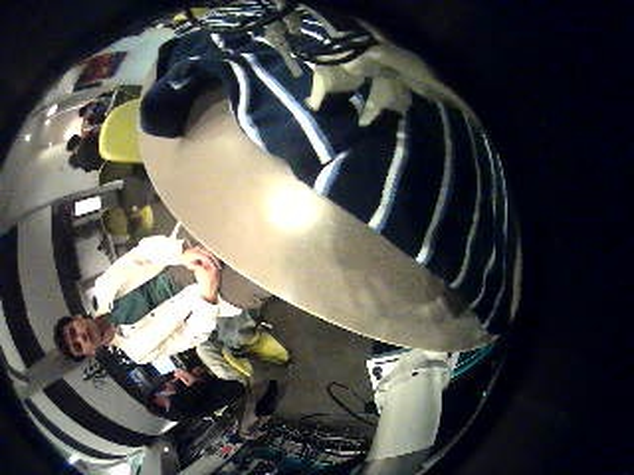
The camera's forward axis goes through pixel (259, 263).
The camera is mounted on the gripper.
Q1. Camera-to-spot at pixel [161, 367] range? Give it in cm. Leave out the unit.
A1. 111.7

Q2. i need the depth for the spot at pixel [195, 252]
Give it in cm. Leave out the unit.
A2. 46.2

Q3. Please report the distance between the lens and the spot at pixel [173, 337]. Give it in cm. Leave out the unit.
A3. 54.8

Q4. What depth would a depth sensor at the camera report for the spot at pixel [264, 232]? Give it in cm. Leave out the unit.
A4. 10.3

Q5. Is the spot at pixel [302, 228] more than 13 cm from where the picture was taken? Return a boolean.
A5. false

